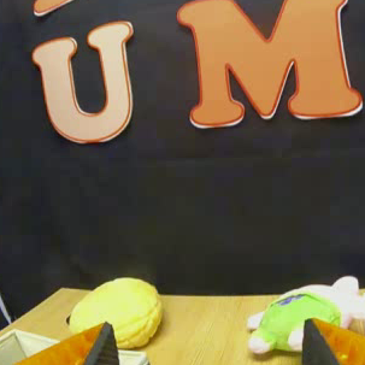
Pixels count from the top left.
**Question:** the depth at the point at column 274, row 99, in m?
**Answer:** 0.731 metres

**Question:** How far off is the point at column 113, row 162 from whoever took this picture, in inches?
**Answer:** 34.9 inches

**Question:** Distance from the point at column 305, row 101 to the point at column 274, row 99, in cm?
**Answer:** 6.1 centimetres

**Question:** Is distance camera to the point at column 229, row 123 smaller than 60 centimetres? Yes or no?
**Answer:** No

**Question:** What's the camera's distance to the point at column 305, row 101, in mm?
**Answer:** 712 millimetres

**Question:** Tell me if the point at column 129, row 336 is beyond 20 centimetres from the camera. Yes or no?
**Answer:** Yes

